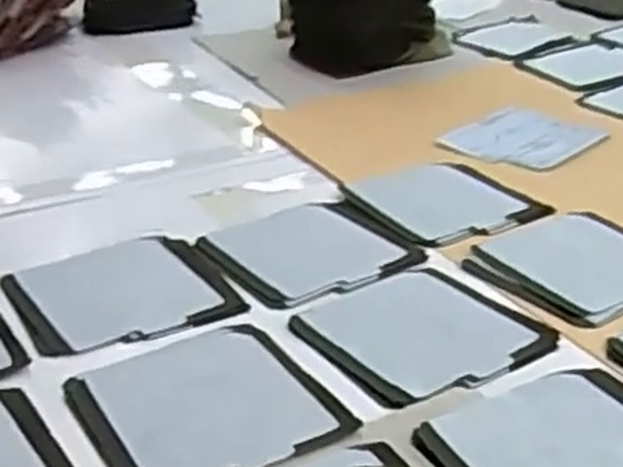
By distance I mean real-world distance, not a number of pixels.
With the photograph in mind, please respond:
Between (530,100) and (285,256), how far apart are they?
1.278 feet

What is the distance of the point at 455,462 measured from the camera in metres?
0.499

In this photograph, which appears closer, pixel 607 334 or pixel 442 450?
pixel 442 450

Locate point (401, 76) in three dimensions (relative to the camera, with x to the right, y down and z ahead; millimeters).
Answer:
(109, -190, 1115)

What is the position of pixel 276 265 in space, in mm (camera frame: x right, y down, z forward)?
(-26, 25, 709)

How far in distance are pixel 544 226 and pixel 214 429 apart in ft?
1.120

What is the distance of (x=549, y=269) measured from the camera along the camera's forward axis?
2.211 ft

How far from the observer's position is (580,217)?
2.417 ft

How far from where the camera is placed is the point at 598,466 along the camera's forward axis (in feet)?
1.589

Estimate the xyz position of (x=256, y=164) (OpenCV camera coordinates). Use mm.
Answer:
(-51, -64, 875)

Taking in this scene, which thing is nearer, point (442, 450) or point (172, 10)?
point (442, 450)

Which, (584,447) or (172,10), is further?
(172,10)

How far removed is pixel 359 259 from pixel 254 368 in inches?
5.84

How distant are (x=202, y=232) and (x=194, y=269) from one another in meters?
0.063

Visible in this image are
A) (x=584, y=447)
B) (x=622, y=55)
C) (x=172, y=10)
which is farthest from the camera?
(x=172, y=10)

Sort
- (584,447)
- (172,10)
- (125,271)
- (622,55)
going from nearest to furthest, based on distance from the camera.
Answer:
(584,447), (125,271), (622,55), (172,10)

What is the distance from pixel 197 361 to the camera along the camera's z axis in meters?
0.599

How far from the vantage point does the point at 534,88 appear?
3.297 feet

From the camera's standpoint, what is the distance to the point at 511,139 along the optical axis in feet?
3.043

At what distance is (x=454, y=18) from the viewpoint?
126.8cm

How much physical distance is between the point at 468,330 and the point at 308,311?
11.3 centimetres

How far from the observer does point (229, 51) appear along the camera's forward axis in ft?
4.021

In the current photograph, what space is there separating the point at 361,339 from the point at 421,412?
8.1 cm
